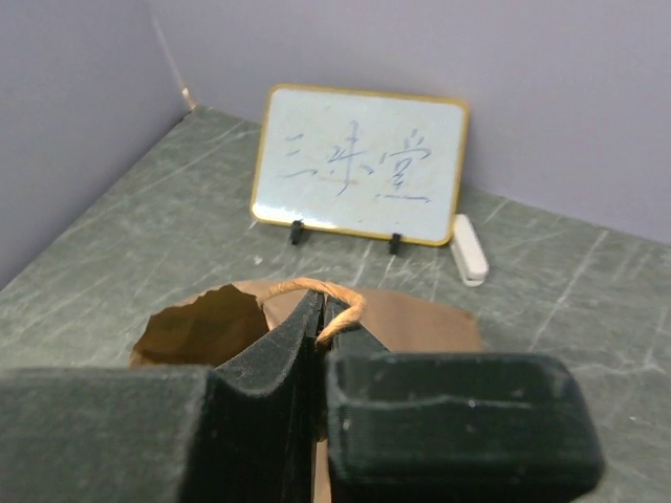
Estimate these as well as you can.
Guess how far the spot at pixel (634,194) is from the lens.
~56.7 centimeters

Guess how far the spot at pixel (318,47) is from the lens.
~62.2 centimeters

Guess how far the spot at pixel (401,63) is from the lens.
~58.3 centimeters

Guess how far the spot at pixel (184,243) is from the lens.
~63.9 centimeters

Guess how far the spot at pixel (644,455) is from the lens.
~44.6 centimeters

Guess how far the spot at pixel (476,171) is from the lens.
~66.1 centimeters

